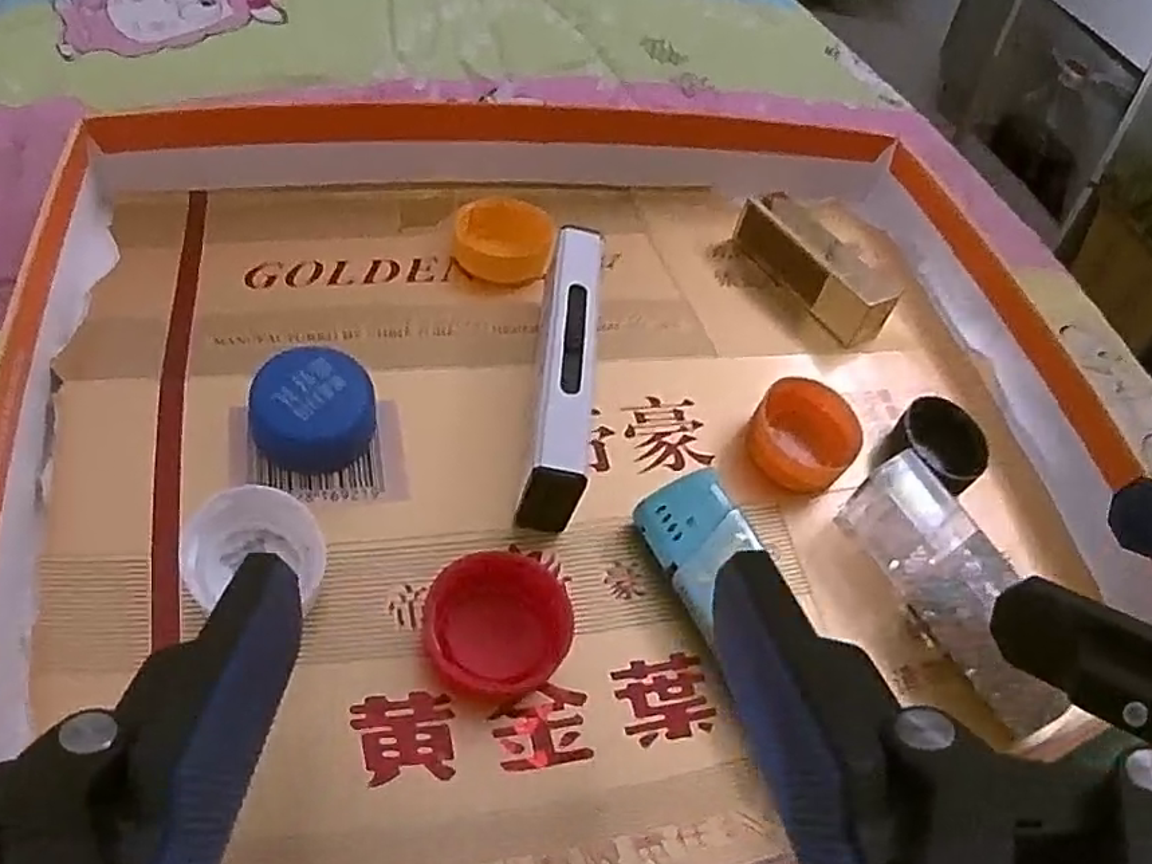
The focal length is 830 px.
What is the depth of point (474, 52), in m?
0.351
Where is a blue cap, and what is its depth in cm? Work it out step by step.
Position in the image: (309, 405)
Opposite edges: (248, 410), (376, 410)
Apparent size = 376 - 248 = 128 px
True size ~ 2.9 cm
Depth = focal length * true size / apparent size = 830 * 2.9 / 128 = 18.8 cm
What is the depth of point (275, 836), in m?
0.131
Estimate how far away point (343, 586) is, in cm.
16.8
